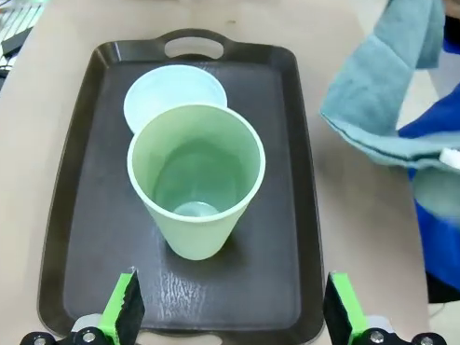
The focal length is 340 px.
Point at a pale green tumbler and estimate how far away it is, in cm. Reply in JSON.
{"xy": [196, 159], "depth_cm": 28.8}
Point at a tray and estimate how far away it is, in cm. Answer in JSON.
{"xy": [254, 296], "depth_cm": 33.2}
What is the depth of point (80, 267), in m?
0.326
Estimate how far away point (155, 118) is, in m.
0.222
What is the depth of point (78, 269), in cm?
32.5
